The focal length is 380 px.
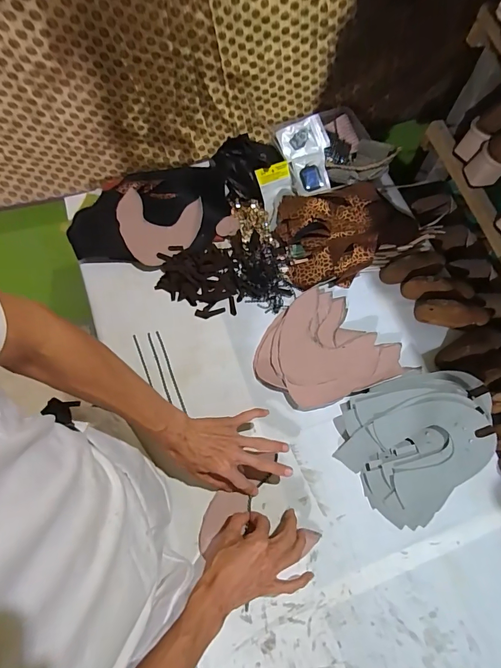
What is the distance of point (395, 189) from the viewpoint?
81.5 cm

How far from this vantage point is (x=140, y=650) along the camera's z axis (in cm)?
44.3

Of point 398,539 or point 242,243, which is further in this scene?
point 242,243

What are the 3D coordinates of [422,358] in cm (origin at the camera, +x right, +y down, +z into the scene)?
(32.2, 4.5, 68.9)

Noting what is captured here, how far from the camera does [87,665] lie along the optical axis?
26.6 cm

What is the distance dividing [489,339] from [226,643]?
65.1 centimetres

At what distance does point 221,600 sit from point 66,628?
0.847ft

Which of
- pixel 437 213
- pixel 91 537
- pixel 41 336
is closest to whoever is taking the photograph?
pixel 91 537

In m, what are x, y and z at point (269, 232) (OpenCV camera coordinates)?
(0.041, -0.205, 0.754)

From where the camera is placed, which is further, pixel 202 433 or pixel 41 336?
pixel 202 433

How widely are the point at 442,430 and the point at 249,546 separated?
1.092 feet

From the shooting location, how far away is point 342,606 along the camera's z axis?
1.813 ft

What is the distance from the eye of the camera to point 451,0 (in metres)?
0.707

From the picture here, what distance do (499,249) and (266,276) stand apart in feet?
1.402

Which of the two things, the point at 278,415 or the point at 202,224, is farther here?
the point at 202,224

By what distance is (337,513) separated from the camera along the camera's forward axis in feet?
1.965

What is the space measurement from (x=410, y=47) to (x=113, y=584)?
1057mm

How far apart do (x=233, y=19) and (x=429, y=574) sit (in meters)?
0.993

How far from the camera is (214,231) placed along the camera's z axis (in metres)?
0.771

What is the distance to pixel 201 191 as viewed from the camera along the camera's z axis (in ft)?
2.544

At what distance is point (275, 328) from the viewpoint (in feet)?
2.309

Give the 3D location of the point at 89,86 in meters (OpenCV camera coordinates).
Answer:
(-0.303, -0.471, 0.727)

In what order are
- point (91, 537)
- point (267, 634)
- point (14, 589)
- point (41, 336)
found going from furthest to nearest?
point (267, 634) > point (41, 336) > point (91, 537) > point (14, 589)
